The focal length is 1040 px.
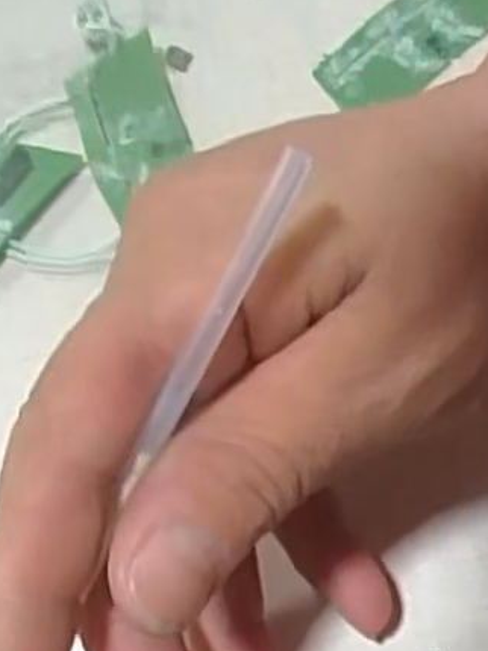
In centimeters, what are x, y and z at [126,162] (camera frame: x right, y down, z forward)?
(-3.0, -4.1, 27.7)

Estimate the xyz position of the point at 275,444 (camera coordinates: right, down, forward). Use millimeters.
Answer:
(5, 18, 157)

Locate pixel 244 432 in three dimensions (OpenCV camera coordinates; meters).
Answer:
(0.000, 0.016, 0.158)

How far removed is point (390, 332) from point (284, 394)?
0.019 meters

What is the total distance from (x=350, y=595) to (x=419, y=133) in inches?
3.60

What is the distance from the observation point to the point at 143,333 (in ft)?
0.514

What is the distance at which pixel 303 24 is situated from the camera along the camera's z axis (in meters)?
0.305

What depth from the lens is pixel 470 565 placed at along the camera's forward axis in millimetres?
219

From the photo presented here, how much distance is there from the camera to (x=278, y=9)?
12.20 inches

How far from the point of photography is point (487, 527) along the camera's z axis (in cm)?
22.4

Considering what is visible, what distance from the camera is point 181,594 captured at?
151mm

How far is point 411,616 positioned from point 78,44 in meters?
0.180

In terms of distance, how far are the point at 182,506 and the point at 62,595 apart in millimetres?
24

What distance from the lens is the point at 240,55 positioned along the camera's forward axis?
30.3 centimetres

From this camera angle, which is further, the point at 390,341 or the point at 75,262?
the point at 75,262

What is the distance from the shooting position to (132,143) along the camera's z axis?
0.279 metres

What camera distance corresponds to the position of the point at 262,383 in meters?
0.161

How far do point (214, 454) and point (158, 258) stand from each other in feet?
0.101
